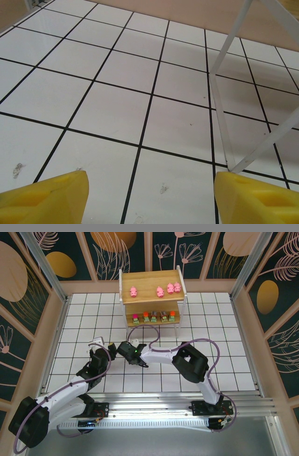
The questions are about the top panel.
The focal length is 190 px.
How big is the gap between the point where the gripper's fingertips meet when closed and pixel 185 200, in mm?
136

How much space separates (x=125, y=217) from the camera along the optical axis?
7.35 inches

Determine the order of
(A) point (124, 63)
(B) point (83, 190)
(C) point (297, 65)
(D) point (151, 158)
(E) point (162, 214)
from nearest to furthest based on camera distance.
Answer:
(B) point (83, 190), (E) point (162, 214), (D) point (151, 158), (A) point (124, 63), (C) point (297, 65)

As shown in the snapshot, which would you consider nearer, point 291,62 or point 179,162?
point 179,162

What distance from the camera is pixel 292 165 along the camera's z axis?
0.260 meters

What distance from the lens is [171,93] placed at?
1.034 ft

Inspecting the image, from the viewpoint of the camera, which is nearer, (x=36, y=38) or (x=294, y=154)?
(x=294, y=154)

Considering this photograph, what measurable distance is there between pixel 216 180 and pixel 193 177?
14.4 centimetres

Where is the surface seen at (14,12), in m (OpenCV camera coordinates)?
(-0.327, -0.244, 0.447)

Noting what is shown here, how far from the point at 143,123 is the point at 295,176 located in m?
0.221

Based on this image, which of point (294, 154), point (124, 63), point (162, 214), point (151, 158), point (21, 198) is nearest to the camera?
point (21, 198)

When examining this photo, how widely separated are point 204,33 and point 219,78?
0.599 ft

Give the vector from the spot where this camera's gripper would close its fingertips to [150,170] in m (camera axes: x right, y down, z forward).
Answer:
(0.001, 0.035, 0.129)

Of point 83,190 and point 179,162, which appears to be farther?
point 179,162

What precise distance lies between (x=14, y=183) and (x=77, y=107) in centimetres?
11.7

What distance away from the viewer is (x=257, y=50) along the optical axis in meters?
0.468

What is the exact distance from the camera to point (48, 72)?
0.300m

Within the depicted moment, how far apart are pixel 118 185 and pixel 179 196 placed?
0.070 m

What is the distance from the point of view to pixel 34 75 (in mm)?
291

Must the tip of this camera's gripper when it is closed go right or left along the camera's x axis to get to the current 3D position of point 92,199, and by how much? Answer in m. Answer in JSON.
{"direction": "left", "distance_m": 0.060}

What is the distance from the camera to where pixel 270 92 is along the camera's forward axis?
0.364 m

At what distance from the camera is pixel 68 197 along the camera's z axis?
0.240 feet

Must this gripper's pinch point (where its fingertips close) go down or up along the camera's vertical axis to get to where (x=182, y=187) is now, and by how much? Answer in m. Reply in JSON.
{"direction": "down", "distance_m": 0.053}

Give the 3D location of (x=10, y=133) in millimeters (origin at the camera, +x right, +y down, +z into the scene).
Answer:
(-169, 25, 224)

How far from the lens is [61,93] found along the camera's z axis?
0.277 metres

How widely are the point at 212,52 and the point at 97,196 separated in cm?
38.4

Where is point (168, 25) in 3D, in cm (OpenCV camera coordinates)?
(5.3, -22.9, 47.9)
